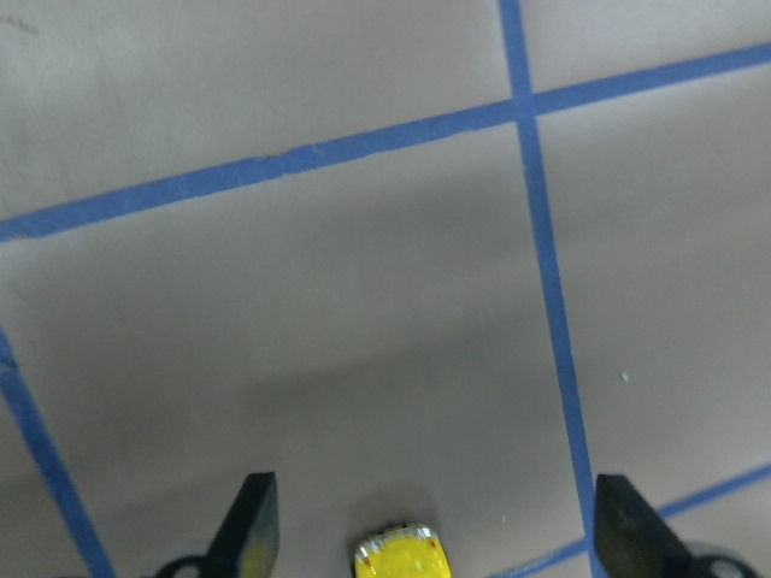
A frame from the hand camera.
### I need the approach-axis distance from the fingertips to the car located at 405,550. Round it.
0.11 meters

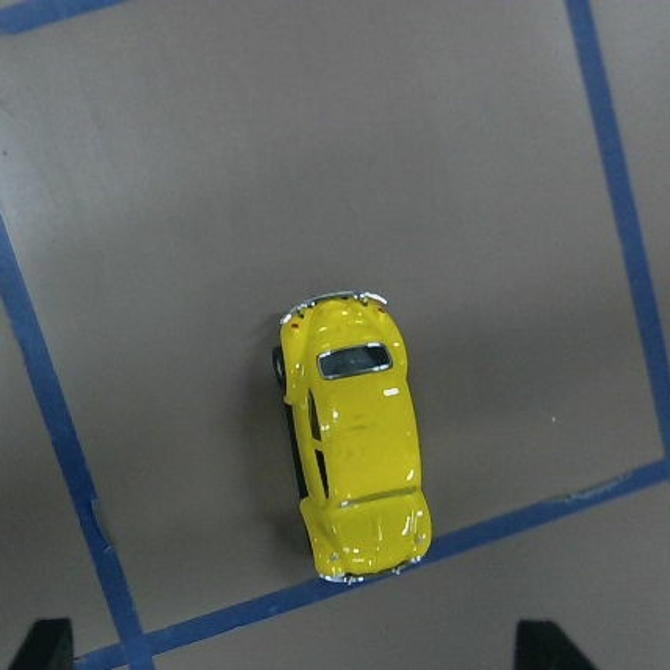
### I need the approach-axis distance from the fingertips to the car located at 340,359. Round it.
0.10 meters

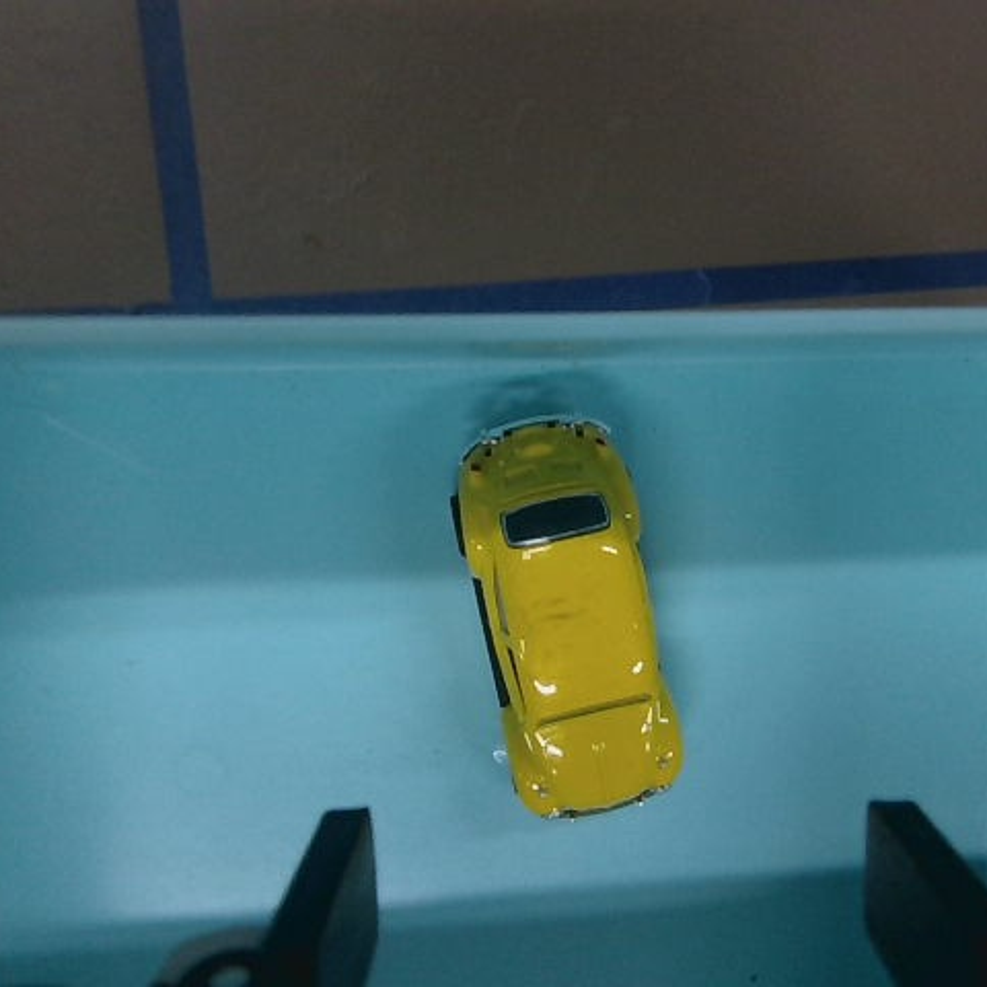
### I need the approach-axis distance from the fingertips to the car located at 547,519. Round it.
0.06 meters

